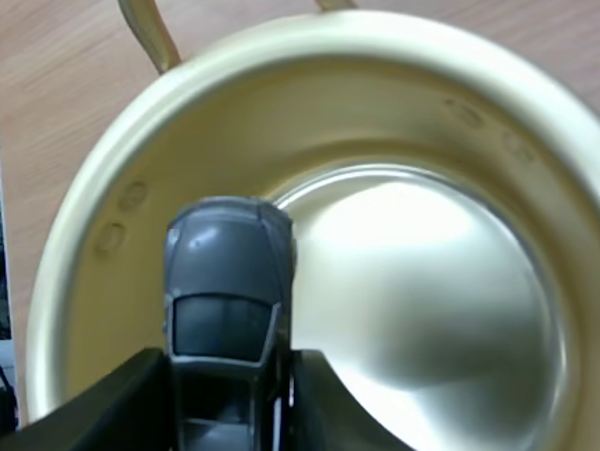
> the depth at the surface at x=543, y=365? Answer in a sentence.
The range from the camera to the surface at x=543, y=365 is 15.6cm.
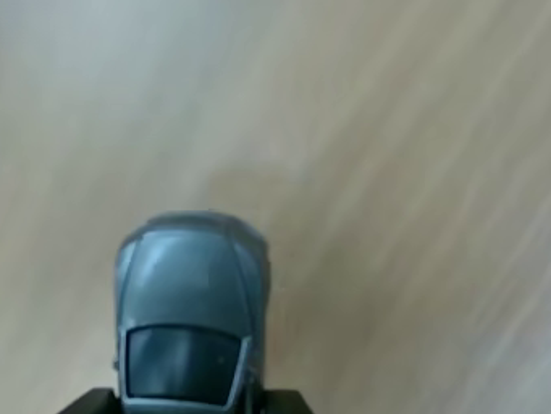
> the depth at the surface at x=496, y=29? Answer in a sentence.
The range from the camera to the surface at x=496, y=29 is 13.3cm.
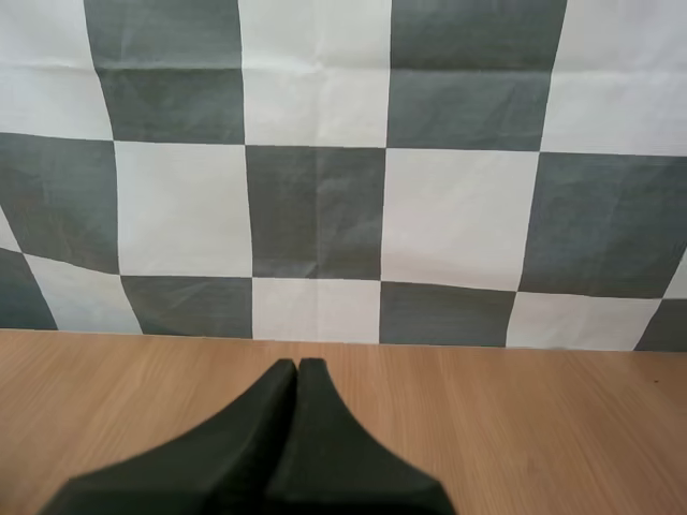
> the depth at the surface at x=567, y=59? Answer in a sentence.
The range from the camera to the surface at x=567, y=59 is 39.1cm.
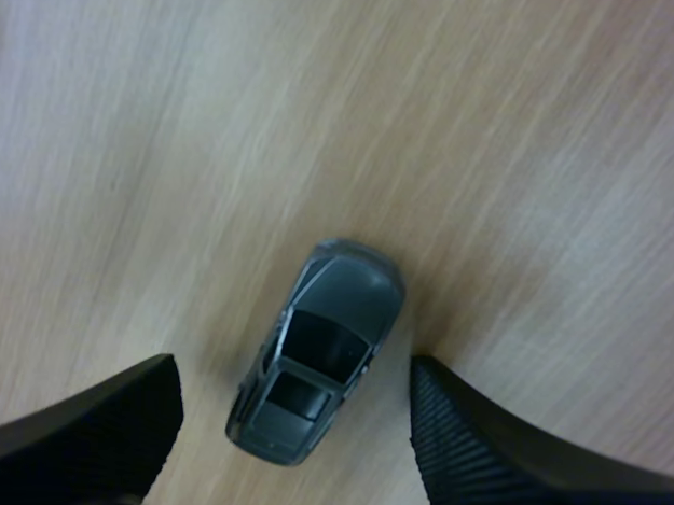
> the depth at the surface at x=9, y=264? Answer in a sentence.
The range from the camera to the surface at x=9, y=264 is 13.0cm.
